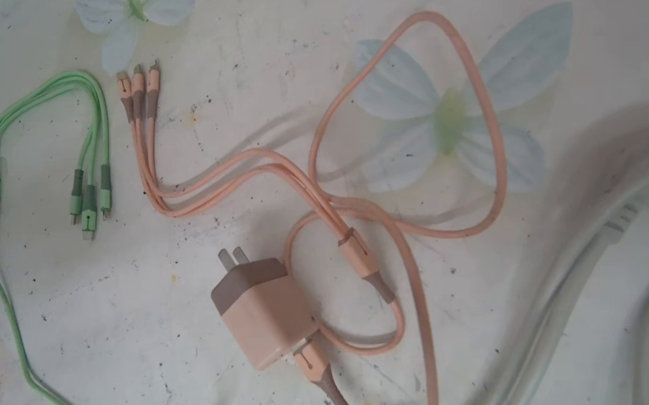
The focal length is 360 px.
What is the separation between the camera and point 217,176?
23.6 cm

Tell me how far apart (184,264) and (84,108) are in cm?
15.3

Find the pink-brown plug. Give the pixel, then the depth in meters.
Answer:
[265,316], 0.168 meters

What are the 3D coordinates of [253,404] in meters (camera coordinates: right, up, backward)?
(-0.043, -0.114, -0.206)

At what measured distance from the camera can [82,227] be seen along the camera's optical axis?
252 millimetres

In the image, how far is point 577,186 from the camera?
183mm

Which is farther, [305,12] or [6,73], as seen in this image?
[6,73]

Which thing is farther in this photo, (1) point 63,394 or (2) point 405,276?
(1) point 63,394

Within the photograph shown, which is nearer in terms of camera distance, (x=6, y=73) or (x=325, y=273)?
(x=325, y=273)

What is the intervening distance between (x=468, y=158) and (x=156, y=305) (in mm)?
211

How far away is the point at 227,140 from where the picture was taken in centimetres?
23.7

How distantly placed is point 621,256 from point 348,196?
0.126 metres

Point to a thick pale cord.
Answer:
[558, 302]

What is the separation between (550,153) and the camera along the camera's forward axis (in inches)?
7.39

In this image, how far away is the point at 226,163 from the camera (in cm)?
23.1

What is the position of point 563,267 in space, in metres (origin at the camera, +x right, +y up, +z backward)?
(0.098, -0.026, -0.159)

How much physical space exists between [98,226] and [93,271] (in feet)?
0.104

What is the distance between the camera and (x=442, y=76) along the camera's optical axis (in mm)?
207

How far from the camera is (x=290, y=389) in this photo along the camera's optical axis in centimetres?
20.2
